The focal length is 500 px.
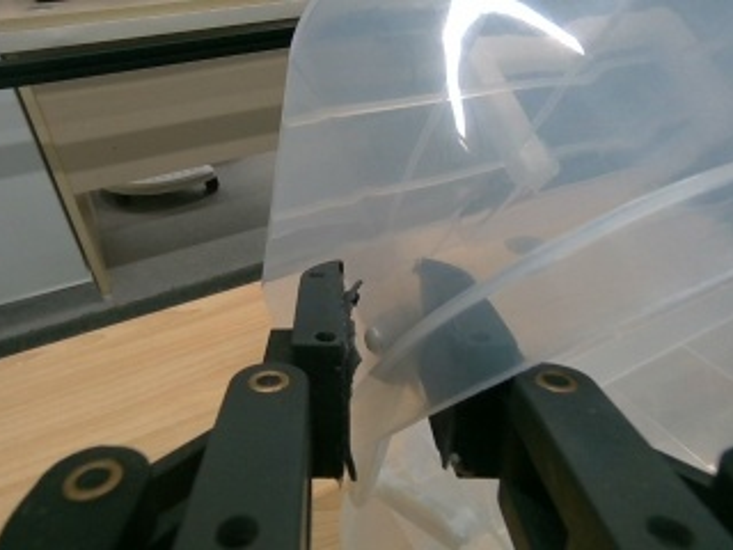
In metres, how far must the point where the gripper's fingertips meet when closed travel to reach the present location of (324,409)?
0.037

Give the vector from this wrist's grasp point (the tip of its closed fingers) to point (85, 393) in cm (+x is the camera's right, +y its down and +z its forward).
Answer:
(-22.1, 8.5, 25.8)

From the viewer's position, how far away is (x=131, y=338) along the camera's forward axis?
42.2 centimetres

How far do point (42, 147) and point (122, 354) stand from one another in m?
0.999

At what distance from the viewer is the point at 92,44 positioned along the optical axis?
104.6 cm

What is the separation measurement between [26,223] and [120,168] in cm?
26.9

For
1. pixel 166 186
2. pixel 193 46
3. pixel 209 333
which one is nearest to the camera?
pixel 209 333

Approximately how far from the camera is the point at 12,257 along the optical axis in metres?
1.217

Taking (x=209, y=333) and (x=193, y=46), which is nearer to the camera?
(x=209, y=333)

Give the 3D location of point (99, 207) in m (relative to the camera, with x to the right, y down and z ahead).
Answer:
(-1.021, -0.258, 1.822)

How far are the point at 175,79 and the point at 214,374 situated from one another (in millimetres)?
1076

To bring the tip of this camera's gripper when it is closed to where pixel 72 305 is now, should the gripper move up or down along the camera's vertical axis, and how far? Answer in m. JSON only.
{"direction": "down", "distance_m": 0.081}

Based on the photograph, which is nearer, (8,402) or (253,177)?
(8,402)

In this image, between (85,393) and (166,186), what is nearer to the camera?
(85,393)

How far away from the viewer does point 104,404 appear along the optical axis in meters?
0.363

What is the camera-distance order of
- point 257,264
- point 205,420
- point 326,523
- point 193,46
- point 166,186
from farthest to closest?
point 166,186
point 257,264
point 193,46
point 205,420
point 326,523

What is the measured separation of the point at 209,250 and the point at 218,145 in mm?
378

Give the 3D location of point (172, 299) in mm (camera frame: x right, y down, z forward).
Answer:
(-561, 70, 1399)

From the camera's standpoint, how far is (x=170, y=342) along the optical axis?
16.44 inches

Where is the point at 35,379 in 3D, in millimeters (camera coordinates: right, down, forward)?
(-268, 84, 381)

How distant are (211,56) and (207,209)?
94.1 centimetres

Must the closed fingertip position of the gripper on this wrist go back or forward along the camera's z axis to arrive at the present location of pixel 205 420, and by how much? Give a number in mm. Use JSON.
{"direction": "forward", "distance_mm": 241}

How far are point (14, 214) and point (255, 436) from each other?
141.2 cm

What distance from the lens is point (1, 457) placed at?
32.5 centimetres

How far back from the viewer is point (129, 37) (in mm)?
1095

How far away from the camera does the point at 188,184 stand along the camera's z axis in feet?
6.077

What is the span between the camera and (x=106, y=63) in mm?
852
